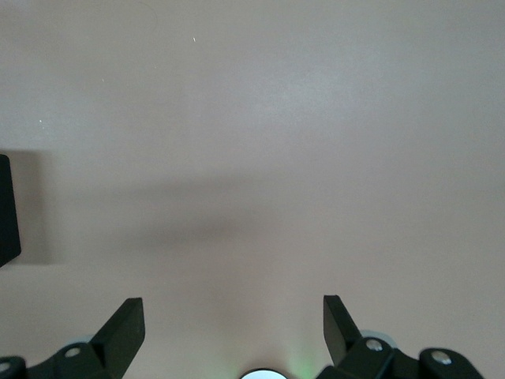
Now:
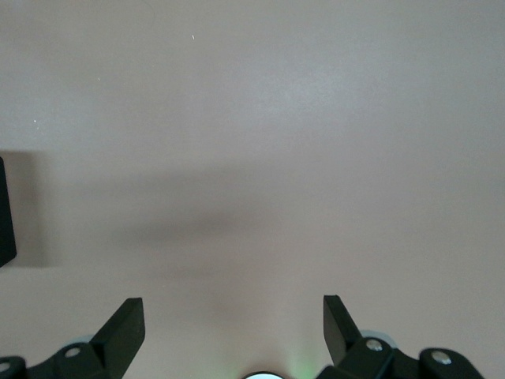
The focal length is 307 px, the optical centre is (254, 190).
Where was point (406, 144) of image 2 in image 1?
[402, 143]
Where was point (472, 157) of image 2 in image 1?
[466, 155]
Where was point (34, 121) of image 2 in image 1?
[39, 121]
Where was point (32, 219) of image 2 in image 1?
[36, 217]
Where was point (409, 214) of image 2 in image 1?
[406, 211]
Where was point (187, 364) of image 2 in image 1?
[187, 361]
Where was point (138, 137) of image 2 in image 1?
[140, 136]
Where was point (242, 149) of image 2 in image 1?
[242, 148]
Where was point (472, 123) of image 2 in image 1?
[466, 122]
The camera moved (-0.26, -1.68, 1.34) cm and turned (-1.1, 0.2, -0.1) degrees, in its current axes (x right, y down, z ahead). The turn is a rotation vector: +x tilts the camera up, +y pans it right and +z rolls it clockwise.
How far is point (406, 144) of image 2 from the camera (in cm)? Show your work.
In image 1: (402, 143)
Lens distortion: small
With the camera's turn undone = (402, 143) rotated by (1.1, -0.2, 0.1) degrees = (401, 137)
Parallax in y = 137 - 144 = -7 px, too small to triangulate
Estimated depth ≈ 59.7 cm
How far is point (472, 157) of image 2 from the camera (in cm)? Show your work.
In image 1: (466, 155)
Lens distortion: small
With the camera's turn undone = (466, 155) rotated by (1.1, -0.2, 0.1) degrees = (465, 149)
Parallax in y = 149 - 157 = -8 px, too small to triangulate
Estimated depth ≈ 59.8 cm
